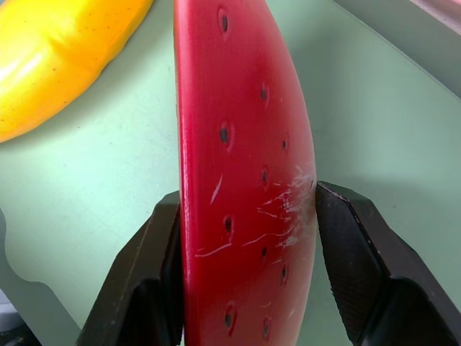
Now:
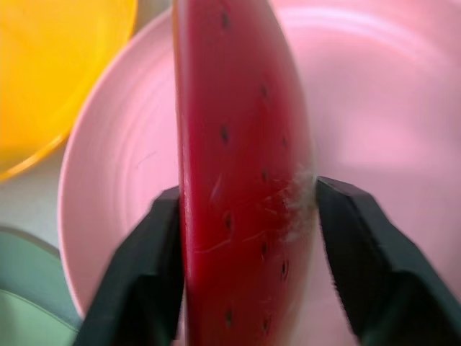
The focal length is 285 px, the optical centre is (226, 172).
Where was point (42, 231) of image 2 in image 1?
out of view
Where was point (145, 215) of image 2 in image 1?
on the gripper
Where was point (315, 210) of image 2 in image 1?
on the gripper
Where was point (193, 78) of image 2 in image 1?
moved
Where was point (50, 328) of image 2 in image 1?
out of view
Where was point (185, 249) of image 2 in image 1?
on the gripper
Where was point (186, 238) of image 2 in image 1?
on the gripper
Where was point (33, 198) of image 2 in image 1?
out of view
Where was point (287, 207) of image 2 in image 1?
on the gripper
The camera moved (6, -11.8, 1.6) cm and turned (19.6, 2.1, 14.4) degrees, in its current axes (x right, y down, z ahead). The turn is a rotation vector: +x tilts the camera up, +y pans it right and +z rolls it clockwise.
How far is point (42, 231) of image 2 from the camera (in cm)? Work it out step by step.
Same point in image 1: out of view, so can't triangulate
Estimated depth ≈ 15.1 cm
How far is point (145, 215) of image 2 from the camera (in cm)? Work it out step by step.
Same point in image 1: it moves with the camera, so can't triangulate
Estimated depth ≈ 7.4 cm
